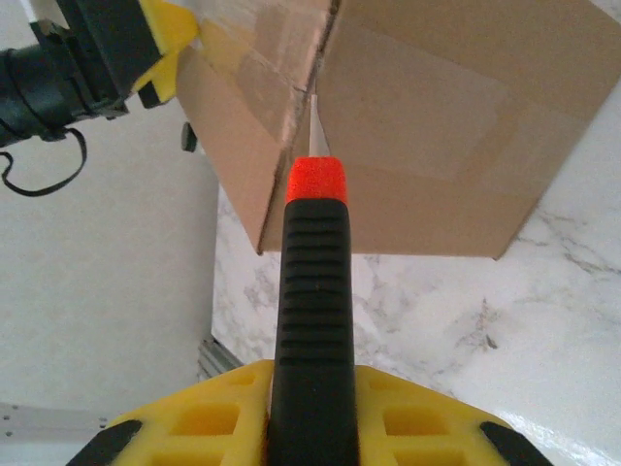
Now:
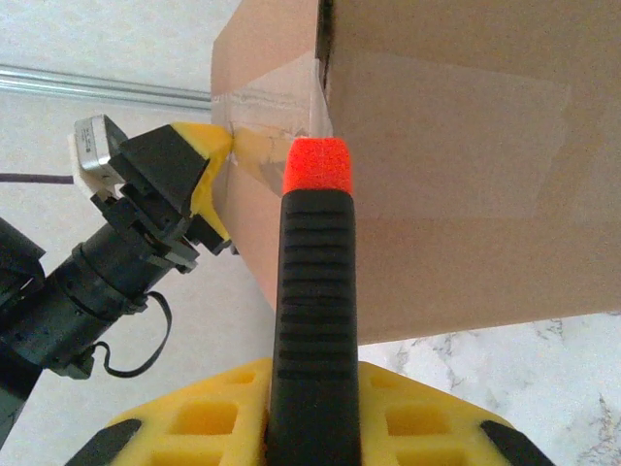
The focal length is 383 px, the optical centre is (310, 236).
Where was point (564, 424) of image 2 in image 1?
[453, 318]
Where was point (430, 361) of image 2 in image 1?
[359, 267]
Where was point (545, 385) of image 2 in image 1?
[447, 290]
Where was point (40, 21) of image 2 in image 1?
out of view
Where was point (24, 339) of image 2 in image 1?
out of view
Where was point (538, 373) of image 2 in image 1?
[444, 280]
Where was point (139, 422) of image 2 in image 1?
on the gripper
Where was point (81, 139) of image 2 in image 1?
out of view
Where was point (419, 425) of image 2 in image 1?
on the gripper
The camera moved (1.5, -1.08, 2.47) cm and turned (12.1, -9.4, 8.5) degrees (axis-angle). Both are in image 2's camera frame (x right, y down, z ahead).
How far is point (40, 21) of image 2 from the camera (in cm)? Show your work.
Same point in image 1: out of view, so can't triangulate
Depth ~ 58.8 cm
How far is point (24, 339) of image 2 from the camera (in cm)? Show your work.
Same point in image 1: out of view, so can't triangulate
Depth ~ 25.1 cm
